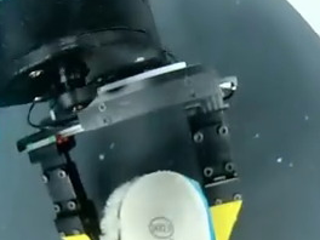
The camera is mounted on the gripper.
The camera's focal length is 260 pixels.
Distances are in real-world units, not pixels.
Q: Tell me how far it is between the spot at pixel <22, 109> and the spot at pixel <204, 229>.
A: 23.4 centimeters
Q: What is the depth value of the spot at pixel <204, 229>?
A: 12.6 centimeters
Q: When you look at this photo, can you tell me which of the two, the spot at pixel <282, 121> or the spot at pixel <22, 109>, is positioned farther away from the camera that took it?
A: the spot at pixel <22, 109>
Q: How far does the spot at pixel <67, 217> lie from the point of view of this shot?
A: 14.7 centimeters
Q: Between the spot at pixel <260, 197> and the spot at pixel <68, 77>, which is at greater depth?
A: the spot at pixel <260, 197>
Q: Estimate the distance between the camera and the spot at pixel <89, 124>.
A: 13.4 centimeters
